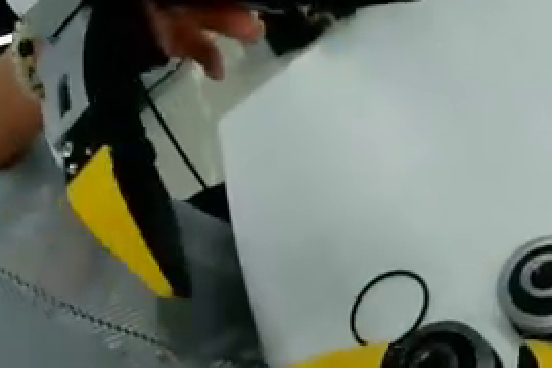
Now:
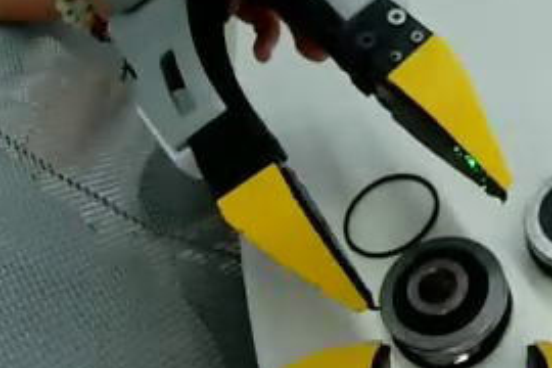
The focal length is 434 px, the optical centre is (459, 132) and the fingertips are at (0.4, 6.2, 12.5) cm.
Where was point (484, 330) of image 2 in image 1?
out of view
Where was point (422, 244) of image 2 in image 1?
[417, 331]
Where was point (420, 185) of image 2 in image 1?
[410, 279]
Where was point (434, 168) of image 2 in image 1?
[419, 260]
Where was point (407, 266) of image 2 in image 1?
[407, 352]
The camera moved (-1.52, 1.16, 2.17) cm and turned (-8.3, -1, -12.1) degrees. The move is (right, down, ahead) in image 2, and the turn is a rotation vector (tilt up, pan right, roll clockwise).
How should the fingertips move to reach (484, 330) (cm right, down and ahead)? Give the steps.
Match in image 1: out of view, so can't triangulate
Estimated depth ≈ 11.6 cm
Right of the camera ≈ 0.7 cm
Down from the camera ≈ 5.7 cm
Offset = (right, down, depth) - fingertips = (0.7, 5.7, 11.6) - (0.4, 6.2, 12.5) = (0.3, -0.5, -0.9) cm
Between the fingers? yes
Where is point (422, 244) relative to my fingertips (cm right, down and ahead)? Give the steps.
Match in image 1: (417, 331)
Lens distortion: too large to triangulate
Estimated depth ≈ 14.1 cm
Right of the camera = (x - centre x) × depth / focal length = (422 - 459) × 14.1 / 434 = -1.2 cm
Down from the camera = (y - centre y) × depth / focal length = (244 - 132) × 14.1 / 434 = 3.6 cm
Offset = (right, down, depth) - fingertips = (-1.2, 3.6, 14.1) - (0.4, 6.2, 12.5) = (-1.6, -2.6, 1.6) cm
Between the fingers? no
